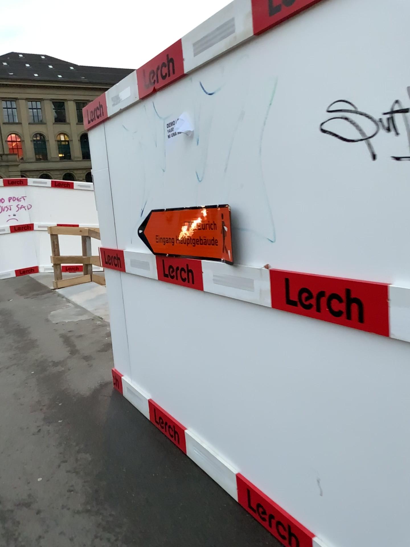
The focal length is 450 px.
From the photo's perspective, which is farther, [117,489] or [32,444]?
[32,444]

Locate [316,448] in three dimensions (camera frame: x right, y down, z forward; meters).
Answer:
(0.40, 0.64, 1.61)

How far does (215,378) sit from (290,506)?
632 millimetres

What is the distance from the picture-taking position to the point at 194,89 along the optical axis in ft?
6.41

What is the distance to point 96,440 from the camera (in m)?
2.76

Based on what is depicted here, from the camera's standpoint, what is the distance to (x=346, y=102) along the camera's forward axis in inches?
50.2

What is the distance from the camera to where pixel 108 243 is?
10.2 feet

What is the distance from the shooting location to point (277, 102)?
4.97ft

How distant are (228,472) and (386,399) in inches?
44.2

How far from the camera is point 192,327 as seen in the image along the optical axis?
90.0 inches

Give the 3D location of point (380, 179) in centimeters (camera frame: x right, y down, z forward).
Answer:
(47, -24, 122)

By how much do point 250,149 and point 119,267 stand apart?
163 centimetres

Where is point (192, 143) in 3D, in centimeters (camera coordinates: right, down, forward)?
(-5, -56, 205)

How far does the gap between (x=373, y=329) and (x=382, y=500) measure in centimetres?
54

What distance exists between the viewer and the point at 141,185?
2.70 m

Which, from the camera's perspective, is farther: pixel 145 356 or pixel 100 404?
pixel 100 404

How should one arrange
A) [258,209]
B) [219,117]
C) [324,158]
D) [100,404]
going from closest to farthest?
[324,158]
[258,209]
[219,117]
[100,404]

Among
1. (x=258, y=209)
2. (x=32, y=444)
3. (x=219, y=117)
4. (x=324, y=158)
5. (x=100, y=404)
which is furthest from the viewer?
(x=100, y=404)

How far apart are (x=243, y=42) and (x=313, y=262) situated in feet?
2.70

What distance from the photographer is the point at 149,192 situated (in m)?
2.56

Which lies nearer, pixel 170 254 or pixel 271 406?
pixel 271 406

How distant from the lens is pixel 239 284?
1853 millimetres

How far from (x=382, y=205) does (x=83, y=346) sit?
3.84 metres
